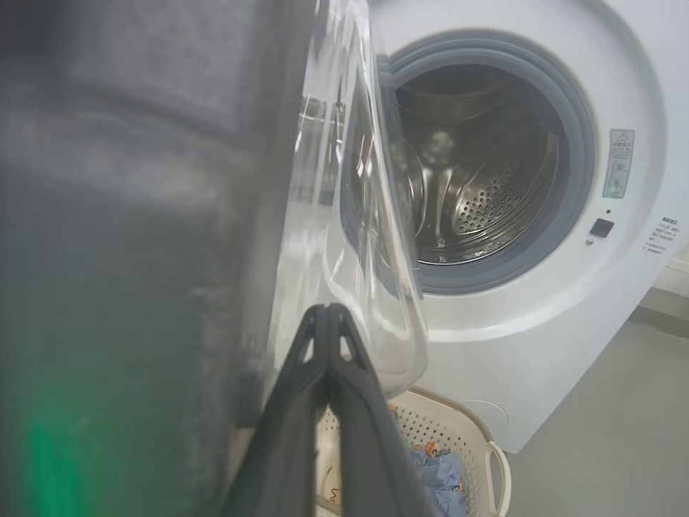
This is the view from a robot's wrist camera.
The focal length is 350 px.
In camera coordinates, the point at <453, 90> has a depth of 0.438 m.
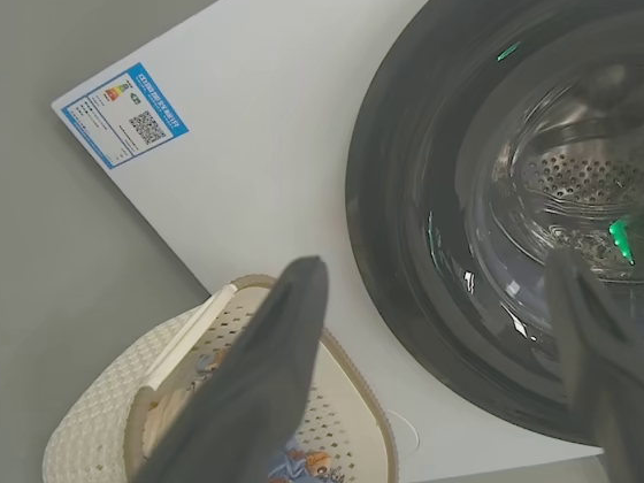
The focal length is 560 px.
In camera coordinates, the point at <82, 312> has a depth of 0.569 m.
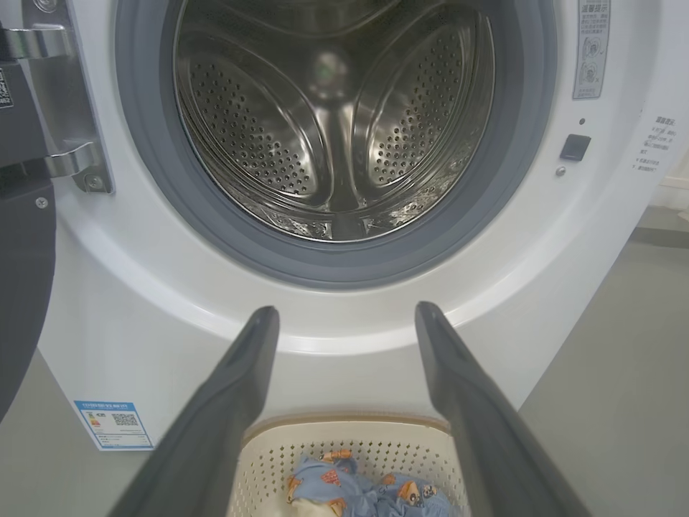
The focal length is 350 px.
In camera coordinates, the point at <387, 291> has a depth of 0.383 m.
